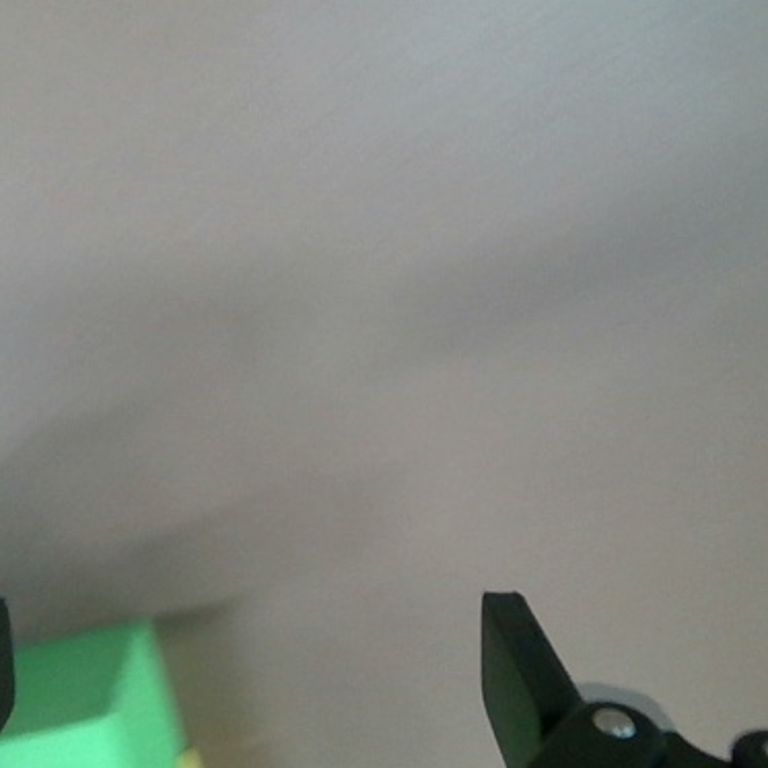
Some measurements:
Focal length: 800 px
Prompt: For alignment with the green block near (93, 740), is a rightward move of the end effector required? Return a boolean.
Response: False

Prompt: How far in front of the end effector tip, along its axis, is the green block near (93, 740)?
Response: Around 0.070 metres

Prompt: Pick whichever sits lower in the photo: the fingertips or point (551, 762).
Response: Point (551, 762)

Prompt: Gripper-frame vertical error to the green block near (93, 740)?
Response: Down 0.077 metres

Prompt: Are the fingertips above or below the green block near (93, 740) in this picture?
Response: Above

